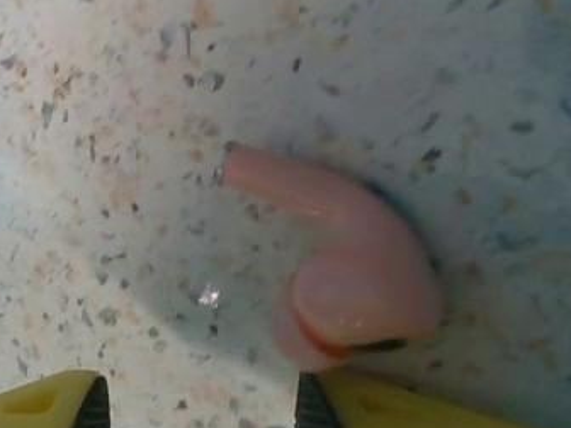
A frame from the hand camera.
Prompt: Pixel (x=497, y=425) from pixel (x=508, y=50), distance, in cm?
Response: 4.1

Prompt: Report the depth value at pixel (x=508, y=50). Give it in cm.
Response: 7.6

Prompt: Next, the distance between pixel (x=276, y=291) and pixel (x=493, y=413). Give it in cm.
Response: 3.1

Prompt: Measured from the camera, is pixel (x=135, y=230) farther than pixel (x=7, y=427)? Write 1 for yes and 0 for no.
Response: 1

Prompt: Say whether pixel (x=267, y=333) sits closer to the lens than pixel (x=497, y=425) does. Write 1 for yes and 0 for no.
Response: 0

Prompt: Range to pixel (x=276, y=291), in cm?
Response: 9.6

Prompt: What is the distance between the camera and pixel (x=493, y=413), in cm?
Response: 8.8

